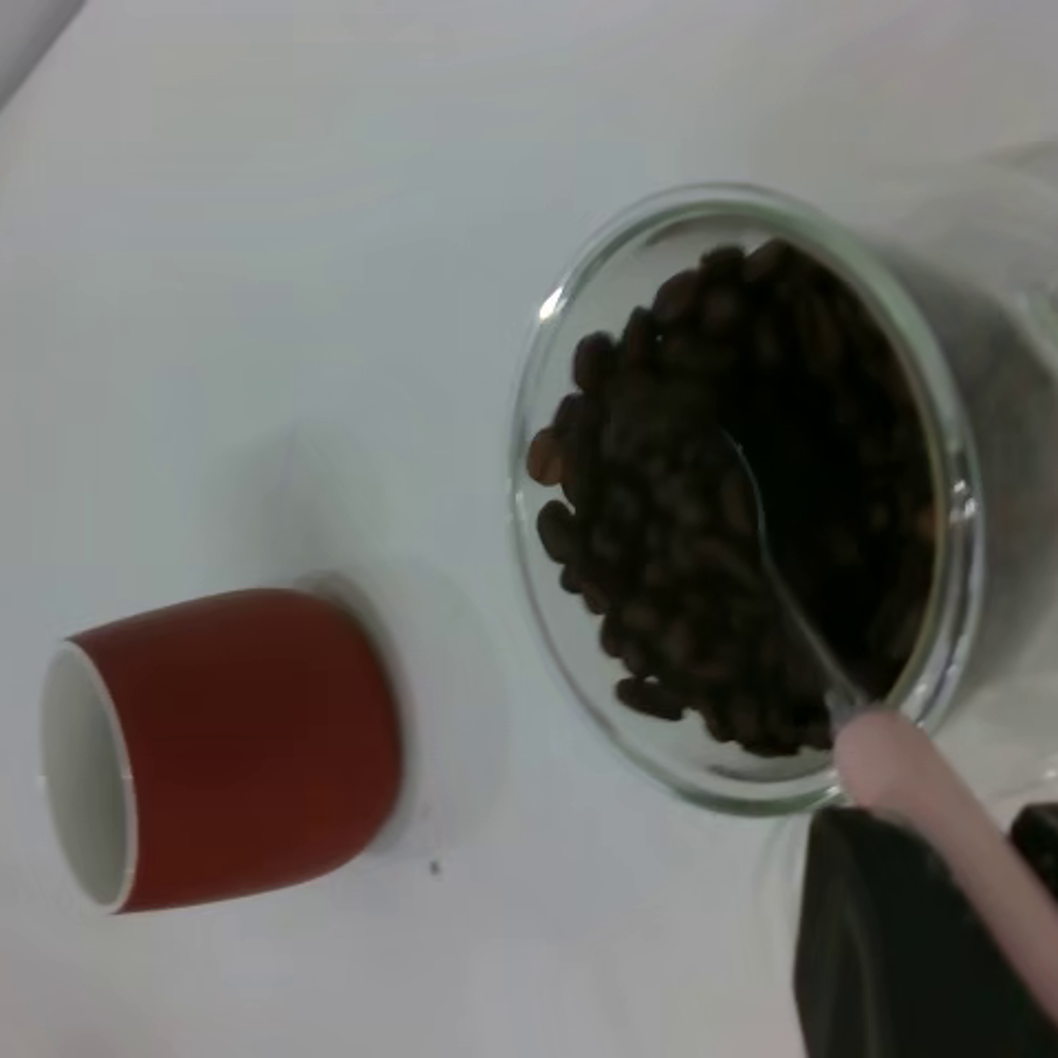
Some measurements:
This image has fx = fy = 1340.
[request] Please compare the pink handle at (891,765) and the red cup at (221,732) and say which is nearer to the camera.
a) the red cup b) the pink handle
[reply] b) the pink handle
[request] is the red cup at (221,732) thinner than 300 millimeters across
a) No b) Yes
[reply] b) Yes
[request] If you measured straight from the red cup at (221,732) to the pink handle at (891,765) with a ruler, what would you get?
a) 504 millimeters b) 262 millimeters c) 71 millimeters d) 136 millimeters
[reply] b) 262 millimeters
